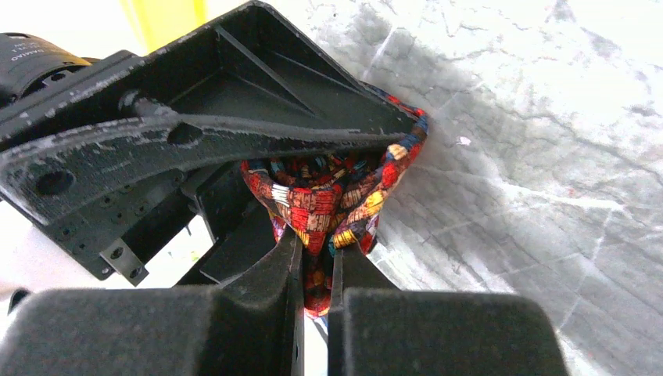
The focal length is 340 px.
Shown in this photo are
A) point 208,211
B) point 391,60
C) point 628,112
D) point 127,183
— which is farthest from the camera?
point 208,211

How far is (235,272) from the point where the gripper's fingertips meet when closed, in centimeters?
5.9

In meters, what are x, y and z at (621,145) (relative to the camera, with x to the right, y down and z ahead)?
(0.065, -0.009, 0.076)

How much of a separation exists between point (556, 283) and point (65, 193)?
5.65 inches

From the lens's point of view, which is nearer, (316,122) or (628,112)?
(628,112)

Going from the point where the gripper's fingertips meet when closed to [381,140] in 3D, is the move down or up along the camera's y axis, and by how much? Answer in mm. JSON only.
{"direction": "up", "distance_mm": 34}

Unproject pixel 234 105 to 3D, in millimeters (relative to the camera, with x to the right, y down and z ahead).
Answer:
(-36, -28, 117)

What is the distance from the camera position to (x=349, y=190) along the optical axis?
112 mm

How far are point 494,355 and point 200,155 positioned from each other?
0.307 feet

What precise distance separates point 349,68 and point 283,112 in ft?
0.18

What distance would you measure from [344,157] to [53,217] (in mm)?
87

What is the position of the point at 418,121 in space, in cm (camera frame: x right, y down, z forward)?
(2.9, -2.3, 12.3)

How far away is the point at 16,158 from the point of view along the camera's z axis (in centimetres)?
7.6

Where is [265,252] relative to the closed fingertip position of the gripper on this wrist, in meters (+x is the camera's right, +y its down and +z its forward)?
(-0.033, 0.017, 0.034)

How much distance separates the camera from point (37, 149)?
79 mm

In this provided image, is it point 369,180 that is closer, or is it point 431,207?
point 369,180

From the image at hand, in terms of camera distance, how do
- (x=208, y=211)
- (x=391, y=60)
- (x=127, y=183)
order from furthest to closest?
1. (x=208, y=211)
2. (x=391, y=60)
3. (x=127, y=183)

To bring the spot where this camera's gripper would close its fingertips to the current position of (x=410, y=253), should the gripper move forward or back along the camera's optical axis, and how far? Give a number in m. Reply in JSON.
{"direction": "forward", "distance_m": 0.025}

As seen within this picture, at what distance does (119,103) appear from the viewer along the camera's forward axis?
3.85 inches

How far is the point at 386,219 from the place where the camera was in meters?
0.18

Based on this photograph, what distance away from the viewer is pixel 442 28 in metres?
0.11

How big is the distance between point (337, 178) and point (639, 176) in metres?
0.08

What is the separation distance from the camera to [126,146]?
0.292 feet

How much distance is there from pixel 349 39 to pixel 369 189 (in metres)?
0.08

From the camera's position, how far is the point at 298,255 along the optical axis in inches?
3.97

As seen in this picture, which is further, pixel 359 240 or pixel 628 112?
pixel 359 240

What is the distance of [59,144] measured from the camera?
0.08 meters
